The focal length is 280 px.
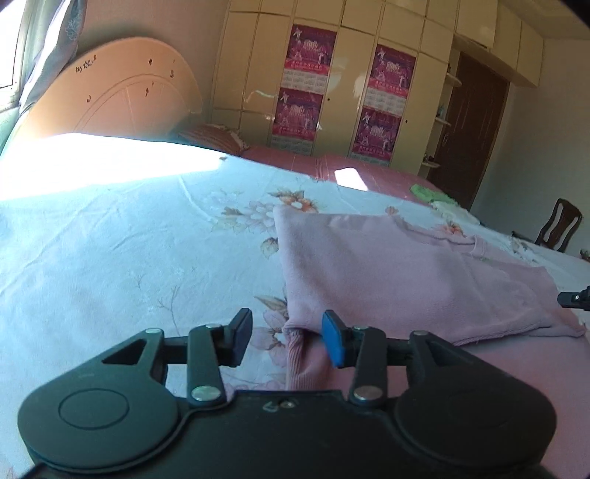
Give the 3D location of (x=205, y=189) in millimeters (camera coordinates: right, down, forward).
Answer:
(-118, -87, 372)

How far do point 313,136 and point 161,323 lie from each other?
2.46 m

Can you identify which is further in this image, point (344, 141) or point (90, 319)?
point (344, 141)

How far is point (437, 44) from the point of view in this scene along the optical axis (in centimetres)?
174.7

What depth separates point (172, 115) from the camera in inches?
56.81

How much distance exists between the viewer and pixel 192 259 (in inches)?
9.69

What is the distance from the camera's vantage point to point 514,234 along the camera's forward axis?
198.1 centimetres

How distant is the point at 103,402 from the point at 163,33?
5.783 feet

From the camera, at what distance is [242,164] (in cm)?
47.8

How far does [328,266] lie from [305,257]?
0.03 meters

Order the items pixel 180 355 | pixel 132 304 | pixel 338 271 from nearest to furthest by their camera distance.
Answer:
1. pixel 180 355
2. pixel 132 304
3. pixel 338 271

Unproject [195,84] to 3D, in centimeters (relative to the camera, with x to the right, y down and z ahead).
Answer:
(-66.5, -118.5, 162.7)

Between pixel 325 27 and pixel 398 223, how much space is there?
2.35 m

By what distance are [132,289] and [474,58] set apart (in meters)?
3.72

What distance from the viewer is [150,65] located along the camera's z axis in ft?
3.31

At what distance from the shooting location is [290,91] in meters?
2.14

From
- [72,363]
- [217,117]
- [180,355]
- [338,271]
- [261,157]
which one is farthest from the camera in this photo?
[217,117]

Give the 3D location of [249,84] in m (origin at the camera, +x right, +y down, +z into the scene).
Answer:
(-0.355, -1.472, 2.102)

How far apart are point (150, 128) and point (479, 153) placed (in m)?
3.53

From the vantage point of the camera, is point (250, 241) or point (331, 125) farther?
point (331, 125)

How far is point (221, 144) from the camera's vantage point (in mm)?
1540

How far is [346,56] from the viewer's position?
1938 millimetres

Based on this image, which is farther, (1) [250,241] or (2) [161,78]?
(2) [161,78]
